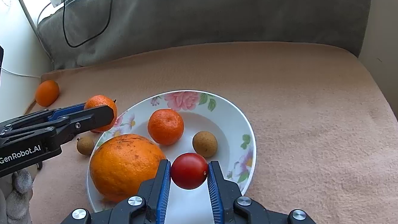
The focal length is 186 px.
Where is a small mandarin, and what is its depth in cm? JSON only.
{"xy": [166, 126], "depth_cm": 19.7}
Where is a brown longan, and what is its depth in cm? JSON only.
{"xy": [205, 143], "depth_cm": 18.1}
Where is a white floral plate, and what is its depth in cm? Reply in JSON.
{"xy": [234, 115], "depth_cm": 18.8}
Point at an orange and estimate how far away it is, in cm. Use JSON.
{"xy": [48, 93], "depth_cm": 37.8}
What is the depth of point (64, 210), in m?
0.181
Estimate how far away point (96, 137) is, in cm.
26.4
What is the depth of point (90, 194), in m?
0.160
